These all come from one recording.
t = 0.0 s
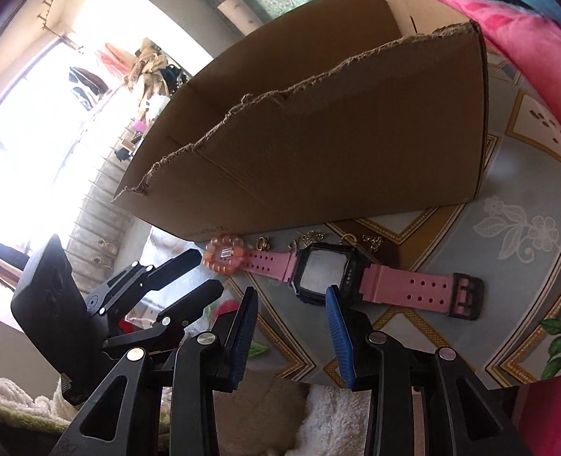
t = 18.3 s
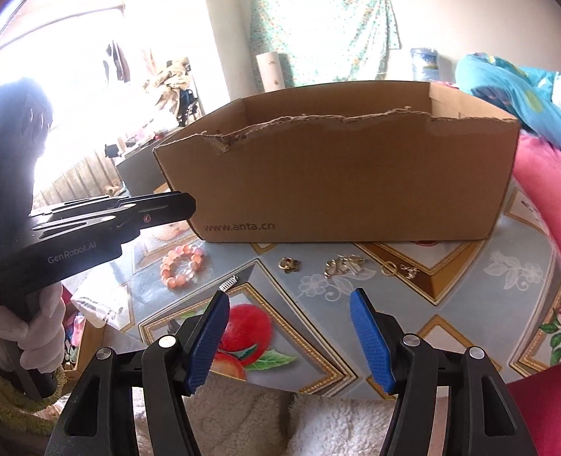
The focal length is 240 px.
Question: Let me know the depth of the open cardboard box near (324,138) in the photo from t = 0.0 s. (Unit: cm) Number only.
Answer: 9.8

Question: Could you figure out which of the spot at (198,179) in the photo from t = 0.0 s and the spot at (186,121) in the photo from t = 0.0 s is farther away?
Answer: spot at (186,121) in the photo from t = 0.0 s

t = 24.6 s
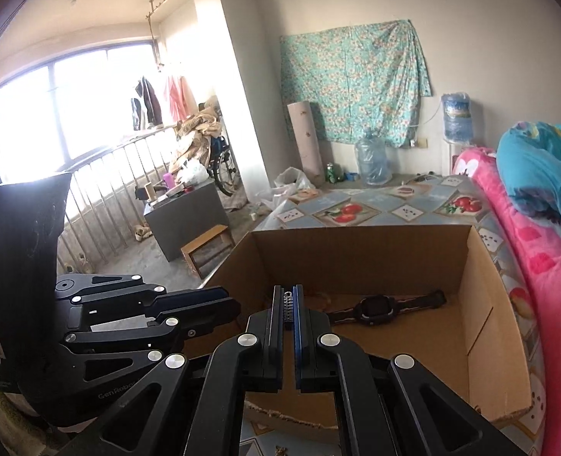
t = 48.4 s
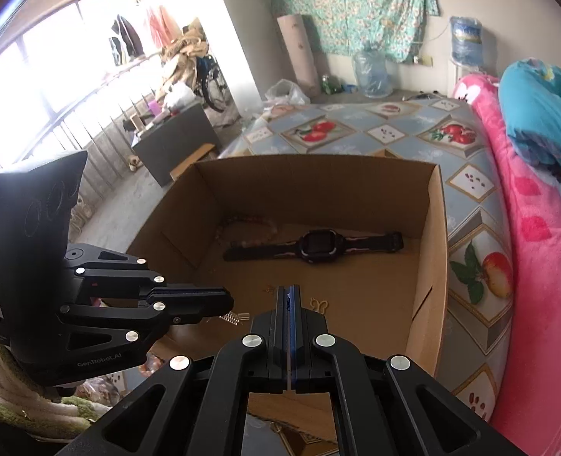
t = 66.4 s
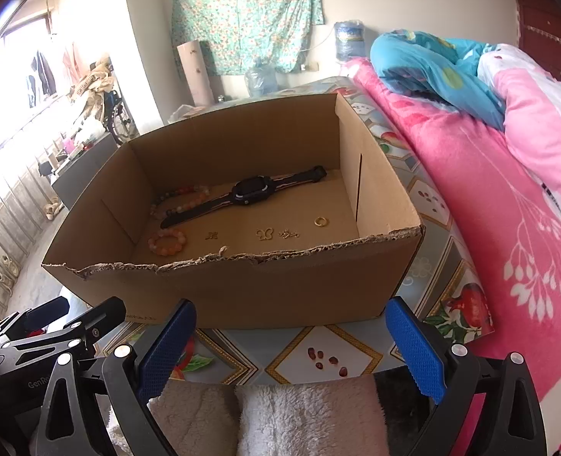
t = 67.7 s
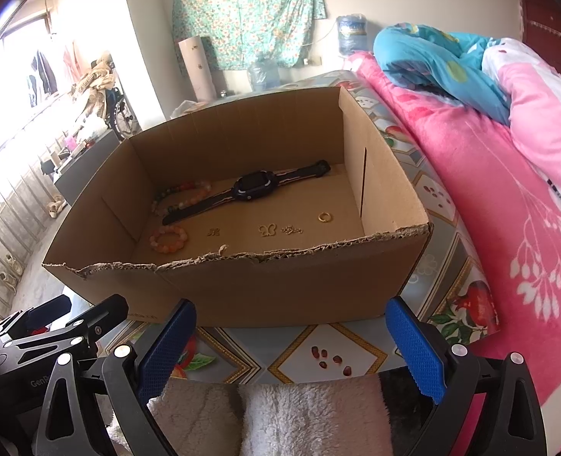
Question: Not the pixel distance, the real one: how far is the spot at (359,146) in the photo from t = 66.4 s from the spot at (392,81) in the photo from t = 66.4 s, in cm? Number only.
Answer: 35.1

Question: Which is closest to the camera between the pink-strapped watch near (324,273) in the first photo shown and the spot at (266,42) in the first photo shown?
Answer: pink-strapped watch near (324,273) in the first photo shown

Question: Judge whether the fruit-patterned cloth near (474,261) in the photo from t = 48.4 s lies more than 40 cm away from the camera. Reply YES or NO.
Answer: NO

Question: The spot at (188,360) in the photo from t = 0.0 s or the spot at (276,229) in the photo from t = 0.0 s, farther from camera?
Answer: spot at (276,229) in the photo from t = 0.0 s

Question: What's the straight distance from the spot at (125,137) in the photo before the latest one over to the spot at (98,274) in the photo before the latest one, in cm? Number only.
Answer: 244.2

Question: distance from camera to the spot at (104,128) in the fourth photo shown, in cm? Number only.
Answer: 166.5

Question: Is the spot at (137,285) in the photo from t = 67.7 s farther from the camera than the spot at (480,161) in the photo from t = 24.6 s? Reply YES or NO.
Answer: NO

